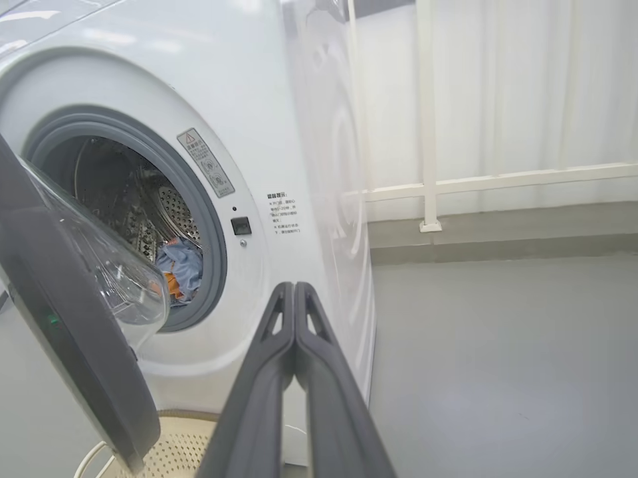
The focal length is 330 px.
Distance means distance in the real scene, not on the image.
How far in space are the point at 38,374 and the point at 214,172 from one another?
1.035 metres

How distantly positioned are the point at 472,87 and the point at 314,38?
0.950m

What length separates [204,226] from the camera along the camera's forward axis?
388 mm

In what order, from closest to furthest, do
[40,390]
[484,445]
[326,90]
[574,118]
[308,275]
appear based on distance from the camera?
[308,275] < [326,90] < [484,445] < [40,390] < [574,118]

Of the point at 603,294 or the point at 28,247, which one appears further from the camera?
the point at 603,294

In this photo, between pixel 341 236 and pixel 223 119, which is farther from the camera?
pixel 341 236

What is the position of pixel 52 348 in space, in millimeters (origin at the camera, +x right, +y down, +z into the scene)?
(-160, 65, 174)

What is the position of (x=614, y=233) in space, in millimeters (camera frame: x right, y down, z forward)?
(866, -15, 1032)

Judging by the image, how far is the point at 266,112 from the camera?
309mm

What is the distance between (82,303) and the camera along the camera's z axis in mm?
188

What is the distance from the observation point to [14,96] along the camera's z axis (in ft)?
1.216

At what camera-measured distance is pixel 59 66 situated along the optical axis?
0.342 meters

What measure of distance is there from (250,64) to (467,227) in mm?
1114

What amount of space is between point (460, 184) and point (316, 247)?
3.311 ft

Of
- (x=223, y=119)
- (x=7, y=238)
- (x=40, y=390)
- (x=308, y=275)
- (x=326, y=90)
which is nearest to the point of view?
(x=7, y=238)

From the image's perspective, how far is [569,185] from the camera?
4.050 feet

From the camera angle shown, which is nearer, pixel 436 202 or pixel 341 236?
pixel 341 236

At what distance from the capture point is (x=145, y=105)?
34.6cm

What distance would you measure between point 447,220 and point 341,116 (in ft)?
3.034

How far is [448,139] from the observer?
3.998ft

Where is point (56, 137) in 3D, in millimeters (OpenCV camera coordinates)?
(-337, -132, 389)

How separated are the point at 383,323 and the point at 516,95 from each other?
0.851 meters

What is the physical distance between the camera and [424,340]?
0.818 metres
